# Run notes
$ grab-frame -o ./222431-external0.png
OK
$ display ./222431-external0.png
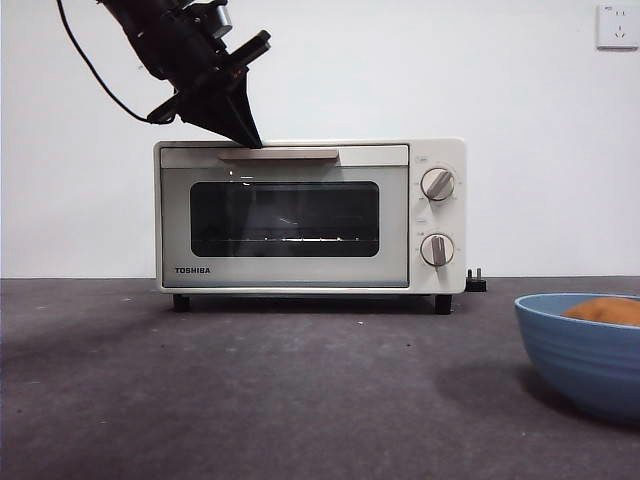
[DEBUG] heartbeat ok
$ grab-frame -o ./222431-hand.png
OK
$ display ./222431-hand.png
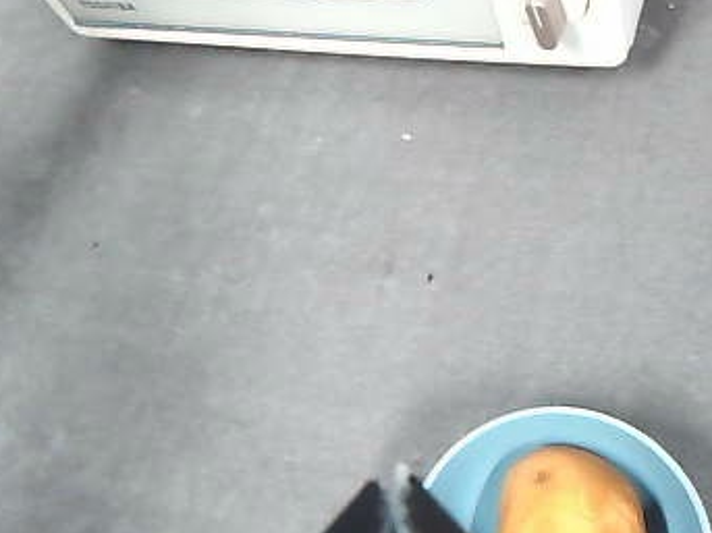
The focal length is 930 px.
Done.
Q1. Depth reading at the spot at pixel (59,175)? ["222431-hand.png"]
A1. 0.619 m

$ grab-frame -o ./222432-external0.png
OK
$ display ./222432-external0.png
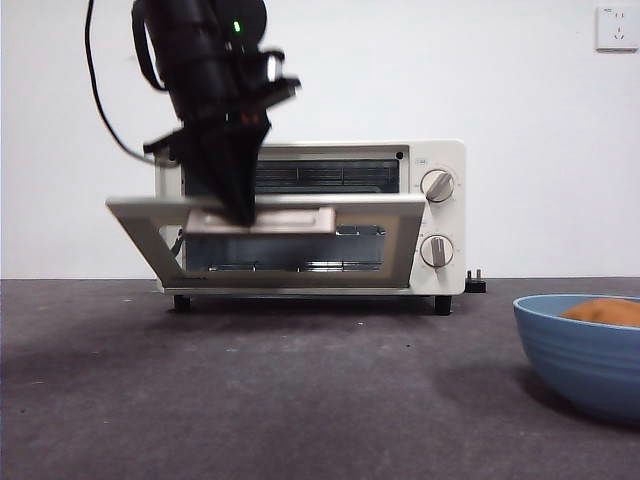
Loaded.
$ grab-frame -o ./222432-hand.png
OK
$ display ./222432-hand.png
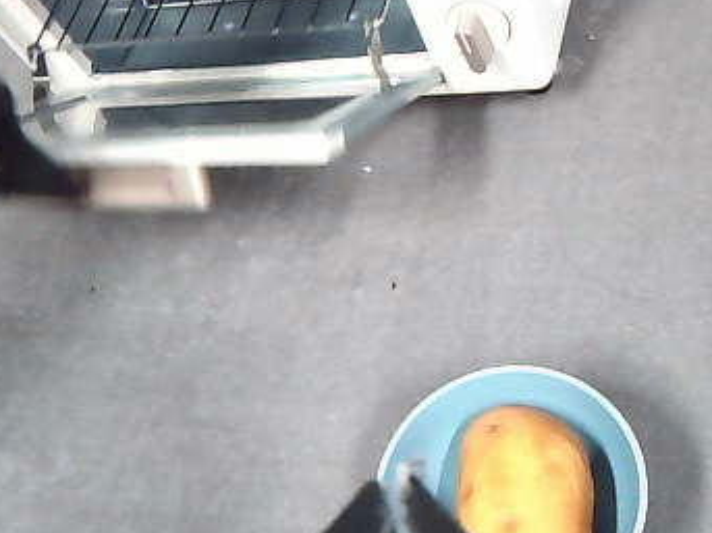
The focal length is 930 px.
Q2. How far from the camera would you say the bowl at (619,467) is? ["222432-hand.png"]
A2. 0.415 m

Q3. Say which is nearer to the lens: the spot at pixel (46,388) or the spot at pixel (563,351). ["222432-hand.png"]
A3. the spot at pixel (563,351)

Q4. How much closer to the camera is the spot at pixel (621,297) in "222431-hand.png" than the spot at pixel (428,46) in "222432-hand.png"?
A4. 0.085 m

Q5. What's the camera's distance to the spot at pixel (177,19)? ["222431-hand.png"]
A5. 0.586 m

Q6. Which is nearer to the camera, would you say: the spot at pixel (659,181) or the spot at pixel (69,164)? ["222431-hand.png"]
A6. the spot at pixel (659,181)

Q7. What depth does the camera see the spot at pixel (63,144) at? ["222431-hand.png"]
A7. 0.631 m

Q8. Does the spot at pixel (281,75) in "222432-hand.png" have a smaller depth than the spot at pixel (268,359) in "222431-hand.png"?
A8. no

